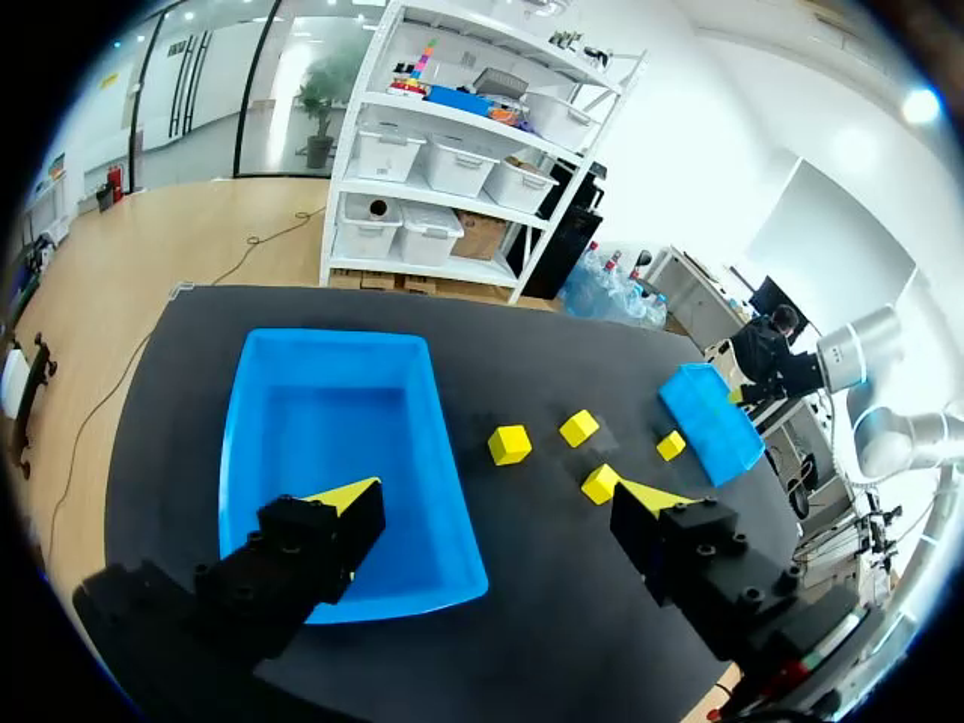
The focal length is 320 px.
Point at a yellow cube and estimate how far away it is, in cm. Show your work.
Location: (509, 445)
Opposite edges: (490, 447), (529, 442)
Apparent span = sqrt((529 - 490)^2 + (447 - 442)^2) = 39 px
Real span ≈ 4.0 cm
Distance from the camera = focal length * real span / apparent span = 320 * 4.0 / 39 = 32.8 cm
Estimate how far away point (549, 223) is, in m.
1.546
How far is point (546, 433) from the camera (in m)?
0.374
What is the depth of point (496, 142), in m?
1.492
